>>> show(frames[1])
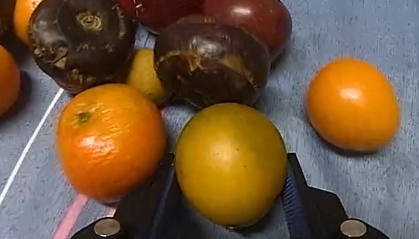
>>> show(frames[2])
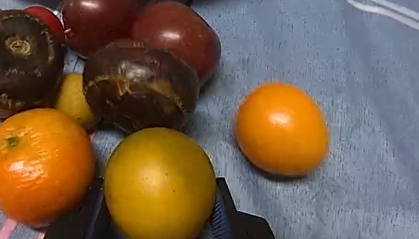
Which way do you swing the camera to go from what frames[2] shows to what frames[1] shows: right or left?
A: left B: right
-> A
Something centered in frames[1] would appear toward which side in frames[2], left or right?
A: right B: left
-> B
